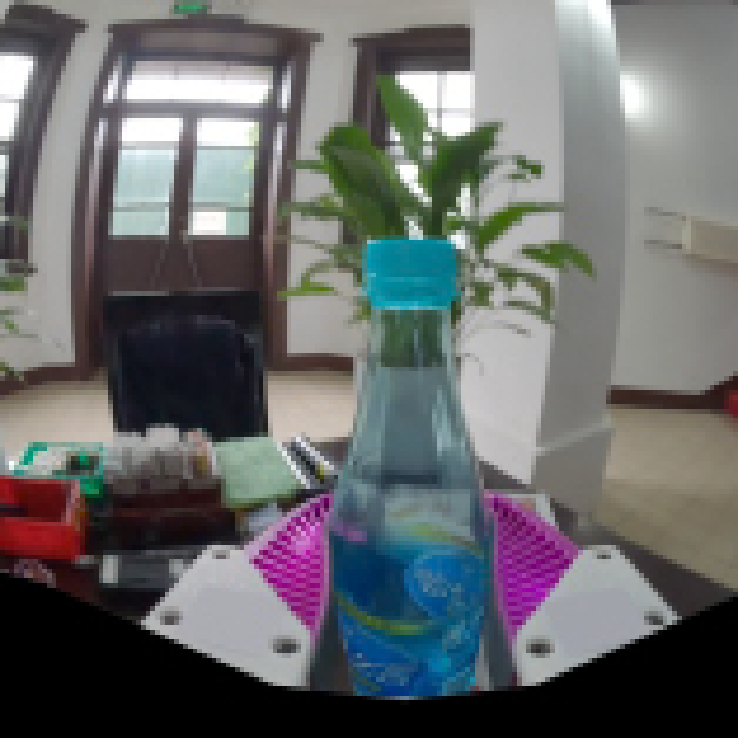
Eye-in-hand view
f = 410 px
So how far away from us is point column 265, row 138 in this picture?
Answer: 312.5 centimetres
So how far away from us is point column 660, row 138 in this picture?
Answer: 213.5 centimetres
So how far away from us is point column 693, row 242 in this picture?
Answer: 220.0 centimetres
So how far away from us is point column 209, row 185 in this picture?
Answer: 312.3 centimetres
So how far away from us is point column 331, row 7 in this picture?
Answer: 253.4 centimetres
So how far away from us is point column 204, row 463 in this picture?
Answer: 45.7 centimetres
